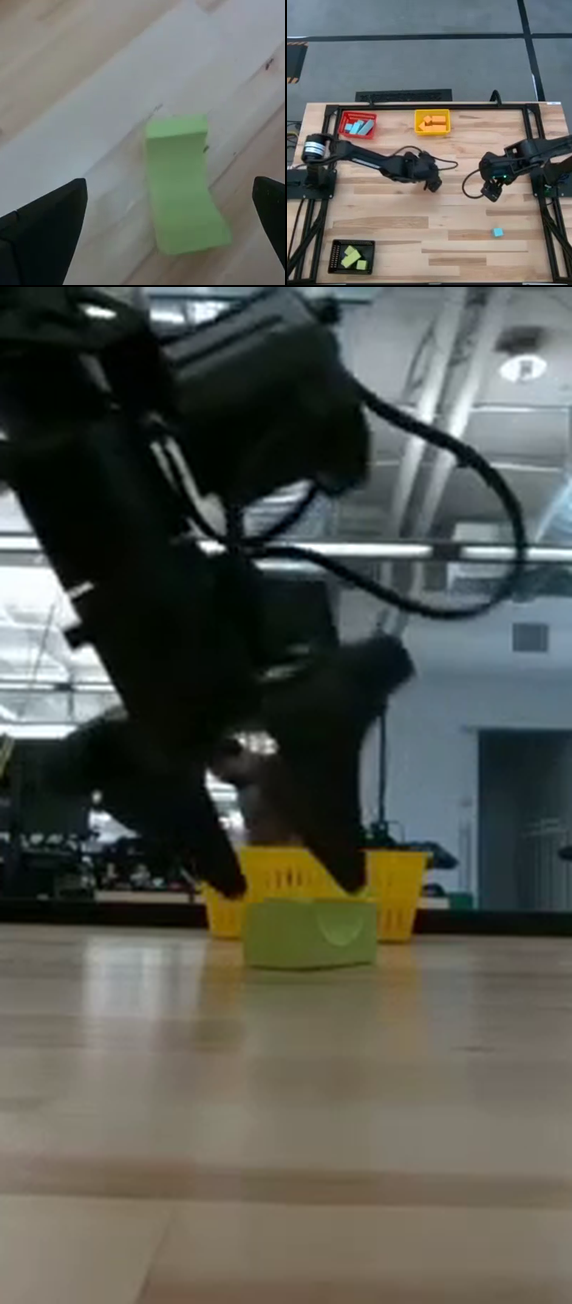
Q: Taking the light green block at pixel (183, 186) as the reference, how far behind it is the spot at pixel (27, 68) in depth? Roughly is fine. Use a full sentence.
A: In this image, the spot at pixel (27, 68) is behind the light green block at pixel (183, 186) by roughly 30 mm.
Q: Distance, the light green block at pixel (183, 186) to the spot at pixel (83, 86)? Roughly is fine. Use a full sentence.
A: Between the light green block at pixel (183, 186) and the spot at pixel (83, 86), the distance is 84 mm.
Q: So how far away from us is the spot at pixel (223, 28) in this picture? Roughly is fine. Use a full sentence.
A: The depth of the spot at pixel (223, 28) is 172 mm.
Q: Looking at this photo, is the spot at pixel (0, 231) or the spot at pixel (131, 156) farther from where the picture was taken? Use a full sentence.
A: Given the spot at pixel (0, 231) and the spot at pixel (131, 156), the farther one from the lens is the spot at pixel (131, 156).
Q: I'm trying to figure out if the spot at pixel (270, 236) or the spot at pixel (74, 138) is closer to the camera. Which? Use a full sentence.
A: Between the spot at pixel (270, 236) and the spot at pixel (74, 138), the one closer to the camera is the spot at pixel (270, 236).
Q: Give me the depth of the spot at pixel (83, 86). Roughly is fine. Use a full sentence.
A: The photo places the spot at pixel (83, 86) at a depth of 156 mm.
